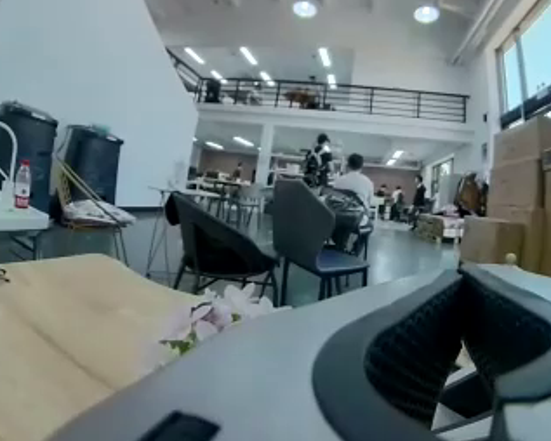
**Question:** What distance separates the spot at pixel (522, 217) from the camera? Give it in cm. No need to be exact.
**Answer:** about 143 cm

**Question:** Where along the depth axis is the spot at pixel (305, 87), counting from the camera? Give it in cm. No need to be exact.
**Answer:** about 636 cm

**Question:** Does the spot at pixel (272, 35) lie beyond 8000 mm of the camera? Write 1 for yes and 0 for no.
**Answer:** 0

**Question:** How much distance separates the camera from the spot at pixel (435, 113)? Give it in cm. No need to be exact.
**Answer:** about 491 cm

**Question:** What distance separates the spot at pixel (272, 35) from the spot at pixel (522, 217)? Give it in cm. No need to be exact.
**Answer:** about 677 cm

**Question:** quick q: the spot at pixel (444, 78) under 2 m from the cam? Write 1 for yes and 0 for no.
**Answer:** 0

